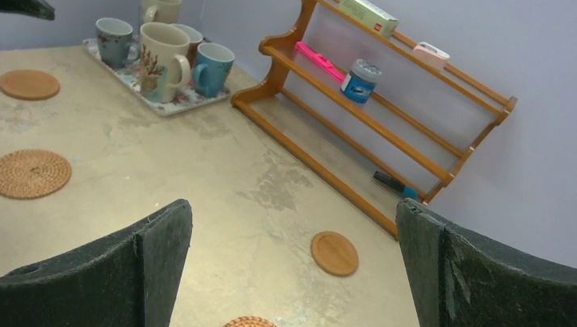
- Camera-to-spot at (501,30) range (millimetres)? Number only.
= 625
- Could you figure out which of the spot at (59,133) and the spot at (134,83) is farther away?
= spot at (134,83)
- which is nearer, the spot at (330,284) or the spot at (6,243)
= spot at (6,243)
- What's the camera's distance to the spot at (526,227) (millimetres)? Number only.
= 698
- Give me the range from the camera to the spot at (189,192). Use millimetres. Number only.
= 596
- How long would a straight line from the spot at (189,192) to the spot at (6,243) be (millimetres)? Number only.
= 248
